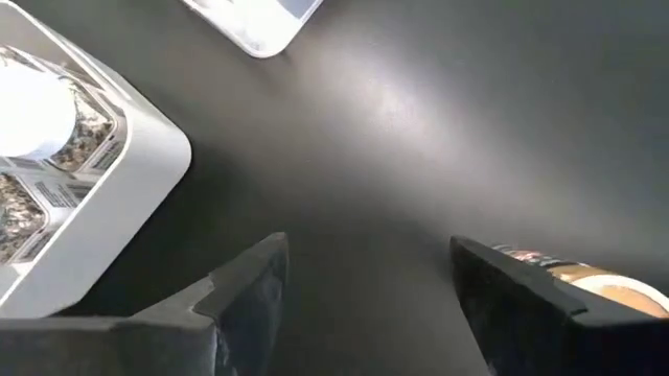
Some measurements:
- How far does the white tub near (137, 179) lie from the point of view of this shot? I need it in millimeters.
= 211
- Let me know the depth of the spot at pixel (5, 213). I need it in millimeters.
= 185
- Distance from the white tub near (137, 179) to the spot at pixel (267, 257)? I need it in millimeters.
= 166
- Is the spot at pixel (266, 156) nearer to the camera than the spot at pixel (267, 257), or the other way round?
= spot at pixel (267, 257)
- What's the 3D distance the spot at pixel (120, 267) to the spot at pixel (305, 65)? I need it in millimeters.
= 213
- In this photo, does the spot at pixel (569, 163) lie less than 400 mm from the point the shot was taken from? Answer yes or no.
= Yes
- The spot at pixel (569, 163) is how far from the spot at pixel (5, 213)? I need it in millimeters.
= 346
